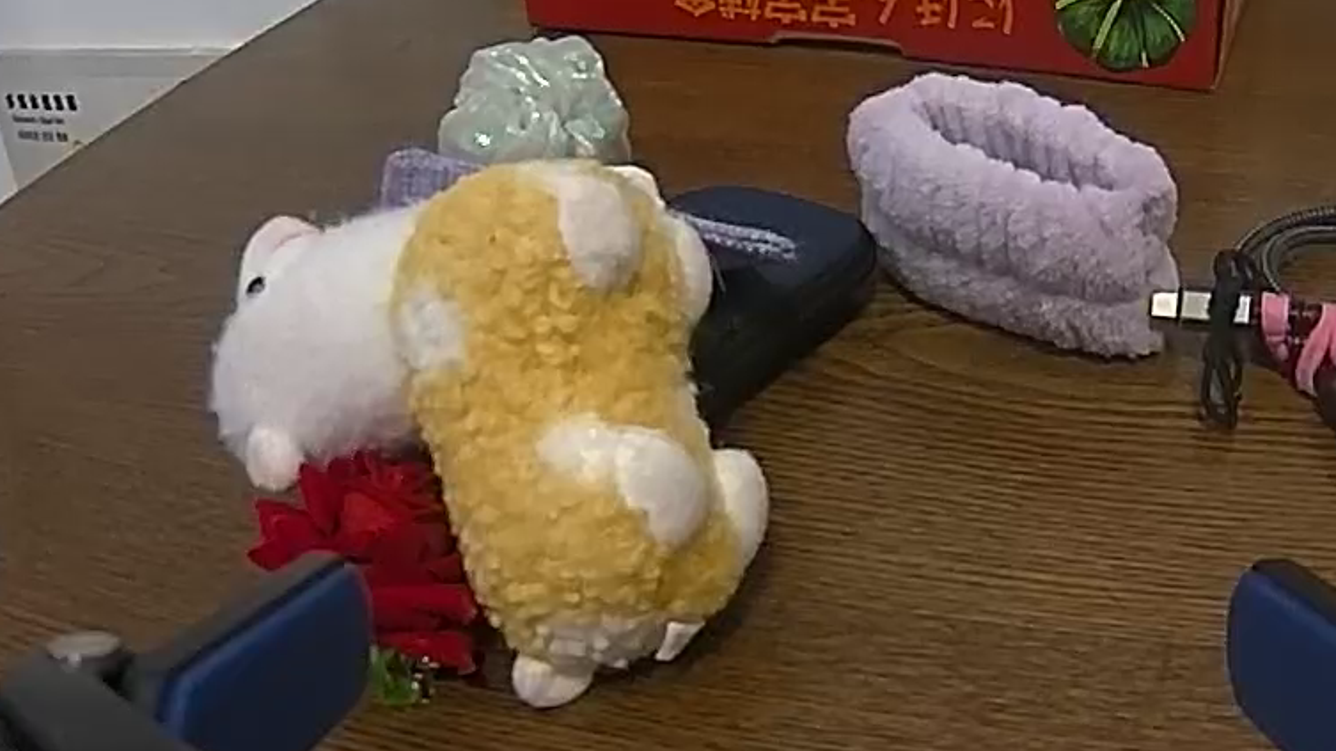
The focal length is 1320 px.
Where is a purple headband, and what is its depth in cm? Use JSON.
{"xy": [1010, 206], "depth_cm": 32.8}
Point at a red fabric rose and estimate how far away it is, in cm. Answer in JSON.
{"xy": [369, 512], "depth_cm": 25.6}
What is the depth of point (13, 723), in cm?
7.3
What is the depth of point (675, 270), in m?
0.263
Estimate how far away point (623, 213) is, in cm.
25.0
